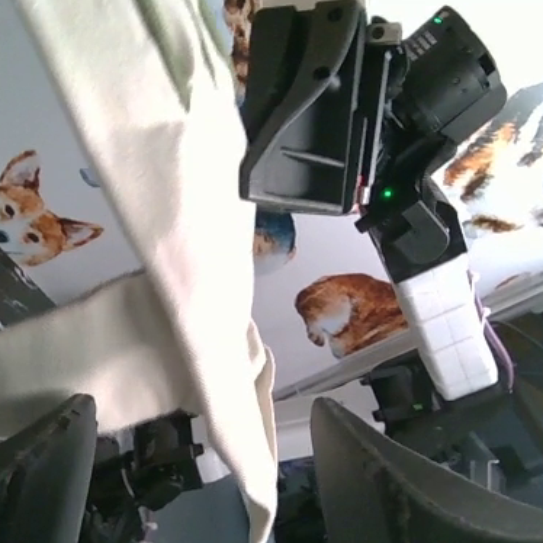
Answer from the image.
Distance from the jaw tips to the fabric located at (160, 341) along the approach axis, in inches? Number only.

0.8

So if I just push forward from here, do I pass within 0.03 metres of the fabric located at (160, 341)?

Yep

